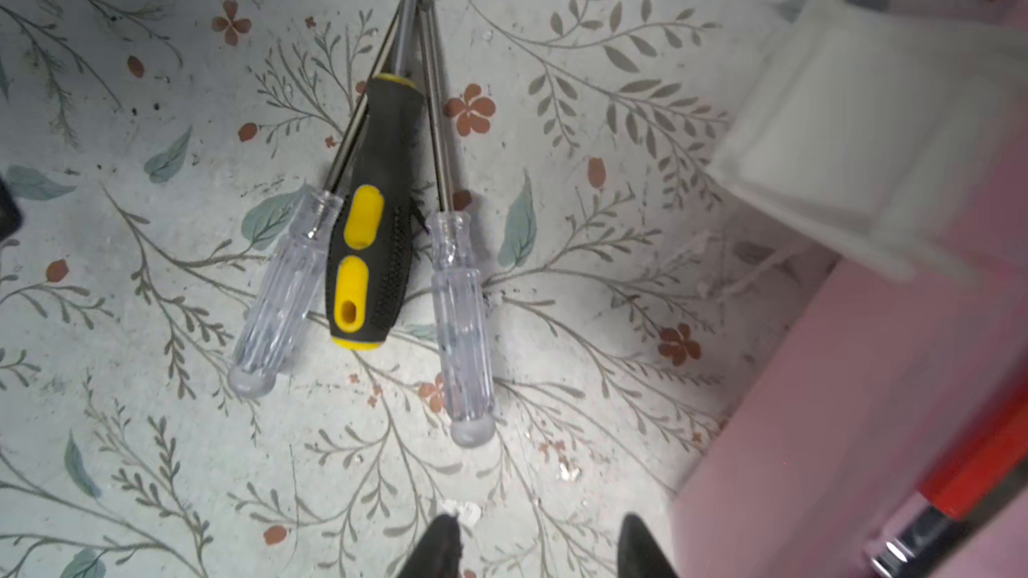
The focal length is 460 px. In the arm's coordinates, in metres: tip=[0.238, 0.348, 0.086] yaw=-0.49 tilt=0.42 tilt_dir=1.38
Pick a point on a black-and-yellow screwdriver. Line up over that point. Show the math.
Black-and-yellow screwdriver: pixel (366, 275)
Where the gripper would land: (560, 412)
Error right in the picture ≈ -0.059 m
Error up in the picture ≈ 0.048 m
Picture right, in the arm's axes = (cos(yaw), sin(yaw)) = (cos(-0.49), sin(-0.49)) = (0.882, -0.471)
Picture up, in the arm's axes = (-sin(yaw), cos(yaw)) = (0.471, 0.882)
Move = error right × picture right + error up × picture up = -0.059 × (0.882, -0.471) + 0.048 × (0.471, 0.882) = (-0.029, 0.070) m
New position = tip + move = (0.238, 0.348) + (-0.029, 0.070) = (0.209, 0.418) m
Length of the move = √((-0.029)² + 0.070²) = 0.076 m
Lined up before the move (within 0.02 m)? 0.076 ≥ 0.02, so no
